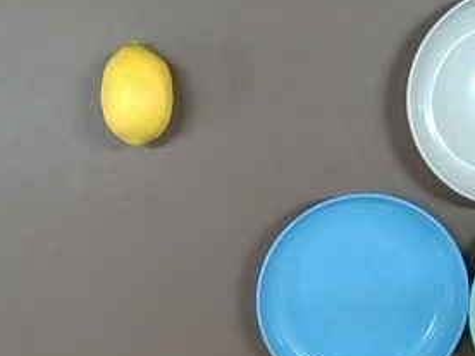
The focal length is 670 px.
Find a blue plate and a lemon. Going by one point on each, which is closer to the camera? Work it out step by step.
Blue plate: pixel (363, 282), depth ≈ 63.3 cm
Lemon: pixel (135, 95), depth ≈ 56.6 cm
Compare the depths: 56.6 < 63.3
Answer: lemon
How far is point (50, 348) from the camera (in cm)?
65.0
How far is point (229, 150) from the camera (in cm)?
62.6
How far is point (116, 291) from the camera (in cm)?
64.3
